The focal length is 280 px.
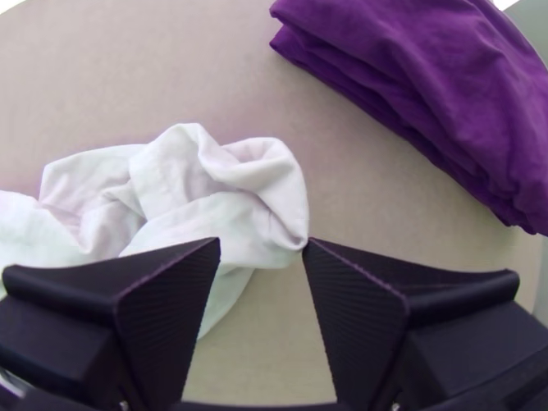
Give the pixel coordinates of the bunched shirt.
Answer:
(189, 197)

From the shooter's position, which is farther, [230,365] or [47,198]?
[230,365]

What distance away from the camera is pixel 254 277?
213mm

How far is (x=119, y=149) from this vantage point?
0.544 ft

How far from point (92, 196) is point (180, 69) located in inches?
4.65

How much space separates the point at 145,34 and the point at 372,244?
0.262 meters

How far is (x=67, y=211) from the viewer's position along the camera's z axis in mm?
160

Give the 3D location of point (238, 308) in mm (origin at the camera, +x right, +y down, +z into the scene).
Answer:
(-27, 83, 213)

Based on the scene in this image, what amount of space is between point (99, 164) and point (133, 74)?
0.270 ft

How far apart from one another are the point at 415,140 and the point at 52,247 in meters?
0.286

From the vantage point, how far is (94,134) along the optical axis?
18.8cm

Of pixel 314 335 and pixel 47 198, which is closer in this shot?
pixel 47 198

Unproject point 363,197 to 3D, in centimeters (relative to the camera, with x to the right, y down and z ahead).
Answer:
(7.3, -0.6, 22.1)

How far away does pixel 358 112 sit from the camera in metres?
0.216

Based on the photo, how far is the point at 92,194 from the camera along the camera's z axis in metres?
0.164

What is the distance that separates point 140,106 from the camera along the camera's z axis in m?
0.192

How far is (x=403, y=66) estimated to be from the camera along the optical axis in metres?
0.149

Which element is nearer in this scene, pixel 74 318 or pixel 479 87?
pixel 74 318
